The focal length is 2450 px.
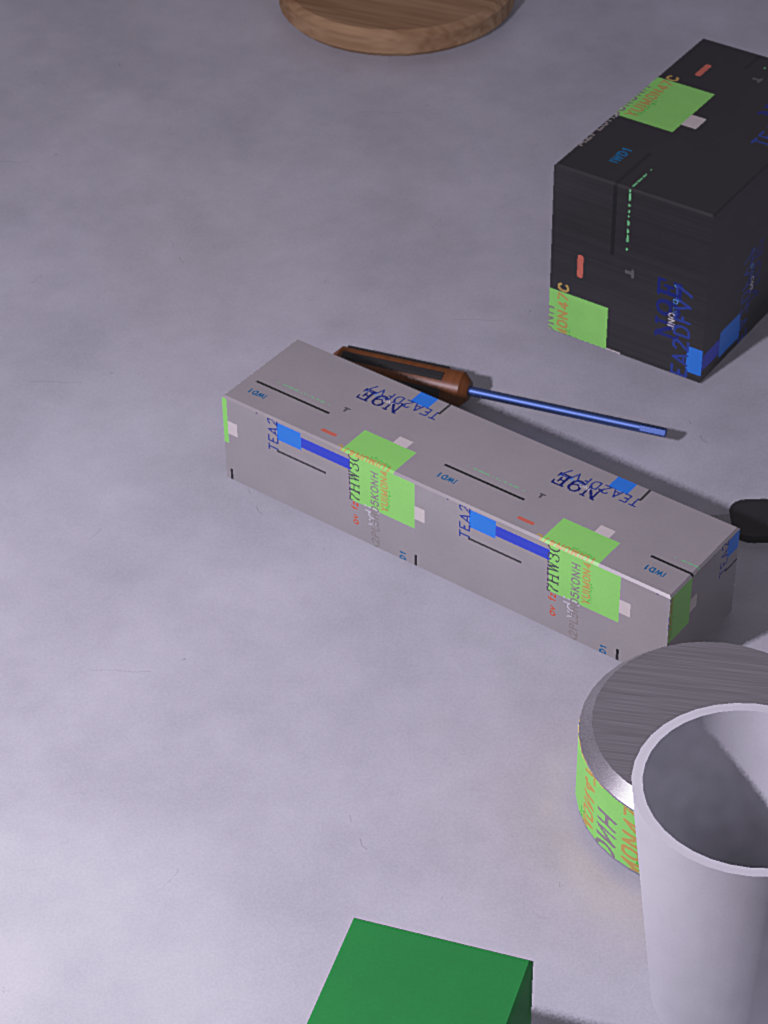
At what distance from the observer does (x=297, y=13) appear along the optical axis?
118.0cm

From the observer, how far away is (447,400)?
946mm

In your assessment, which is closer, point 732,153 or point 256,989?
point 256,989

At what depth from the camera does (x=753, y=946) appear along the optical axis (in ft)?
2.193

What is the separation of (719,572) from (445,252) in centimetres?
25.8

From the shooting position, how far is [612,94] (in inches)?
44.80

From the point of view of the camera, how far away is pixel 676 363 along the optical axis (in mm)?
962

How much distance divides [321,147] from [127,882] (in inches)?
17.50

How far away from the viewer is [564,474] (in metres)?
0.856

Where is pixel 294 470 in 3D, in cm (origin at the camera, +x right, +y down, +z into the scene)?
(-3.3, -1.5, 89.2)

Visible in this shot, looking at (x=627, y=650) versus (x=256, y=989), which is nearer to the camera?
(x=256, y=989)

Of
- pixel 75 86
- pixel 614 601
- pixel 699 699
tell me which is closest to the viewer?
pixel 699 699

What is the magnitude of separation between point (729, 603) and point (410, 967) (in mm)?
235

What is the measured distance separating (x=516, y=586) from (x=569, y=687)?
4.3 cm

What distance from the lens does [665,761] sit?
27.23 inches

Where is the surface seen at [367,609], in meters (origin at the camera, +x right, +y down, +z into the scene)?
(-0.006, 0.034, 0.861)

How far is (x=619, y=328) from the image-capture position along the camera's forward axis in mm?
969
